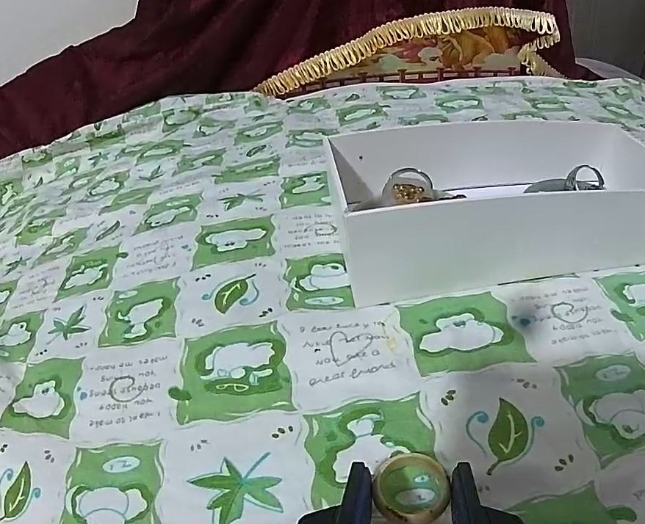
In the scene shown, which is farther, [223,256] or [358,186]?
[358,186]

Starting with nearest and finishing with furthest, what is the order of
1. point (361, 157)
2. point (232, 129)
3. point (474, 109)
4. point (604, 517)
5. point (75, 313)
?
point (604, 517) → point (75, 313) → point (361, 157) → point (474, 109) → point (232, 129)

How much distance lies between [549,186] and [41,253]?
1.144 feet

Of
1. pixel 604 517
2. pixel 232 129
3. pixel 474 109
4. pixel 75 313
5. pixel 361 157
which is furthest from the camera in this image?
pixel 232 129

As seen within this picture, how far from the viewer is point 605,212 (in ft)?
0.570

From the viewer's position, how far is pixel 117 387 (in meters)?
0.171

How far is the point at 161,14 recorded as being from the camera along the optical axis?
0.403 metres

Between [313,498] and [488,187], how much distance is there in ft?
0.699

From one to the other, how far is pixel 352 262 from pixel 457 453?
0.279ft

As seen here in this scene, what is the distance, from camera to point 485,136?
0.815 feet

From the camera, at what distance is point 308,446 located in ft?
0.456

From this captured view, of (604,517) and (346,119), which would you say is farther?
(346,119)

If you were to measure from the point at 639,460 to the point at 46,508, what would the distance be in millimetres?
213

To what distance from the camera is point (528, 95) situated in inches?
16.55

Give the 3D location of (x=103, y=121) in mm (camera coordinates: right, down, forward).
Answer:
(-246, -165, 446)

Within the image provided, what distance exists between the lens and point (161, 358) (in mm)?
181

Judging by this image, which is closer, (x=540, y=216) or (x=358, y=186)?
(x=540, y=216)

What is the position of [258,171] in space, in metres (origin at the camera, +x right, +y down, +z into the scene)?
(-0.047, -0.066, 0.320)

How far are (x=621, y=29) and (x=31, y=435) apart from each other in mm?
1088

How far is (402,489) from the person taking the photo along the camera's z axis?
11.6 centimetres

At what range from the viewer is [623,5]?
2.252 feet

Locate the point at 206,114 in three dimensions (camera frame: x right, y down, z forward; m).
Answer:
(-0.130, -0.164, 0.467)

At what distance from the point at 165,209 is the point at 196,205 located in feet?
0.079
